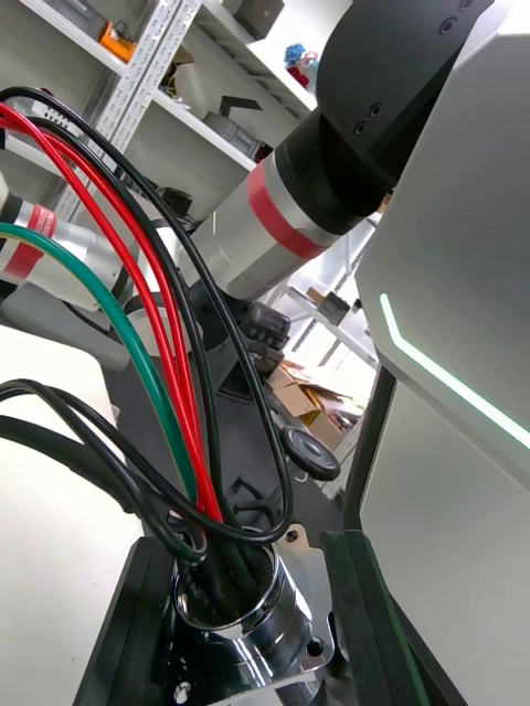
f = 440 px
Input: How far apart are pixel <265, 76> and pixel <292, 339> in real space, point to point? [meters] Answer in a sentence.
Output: The distance from pixel <265, 76> to pixel <292, 339> is 1.81 metres.
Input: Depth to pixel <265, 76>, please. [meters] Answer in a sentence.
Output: Pixel <265, 76> is at a depth of 2.31 metres.
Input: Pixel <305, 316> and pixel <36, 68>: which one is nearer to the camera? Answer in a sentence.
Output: Comparing pixel <305, 316> with pixel <36, 68>, the nearer to the camera is pixel <36, 68>.
